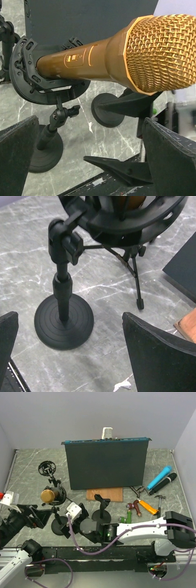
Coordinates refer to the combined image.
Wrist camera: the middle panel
Q: Depth estimate for the stand at x=64, y=327, please.
A: approximately 31.5 centimeters
Q: From the wrist camera view, is the stand at x=64, y=327 on the gripper's left side? Reply YES or NO.
A: YES
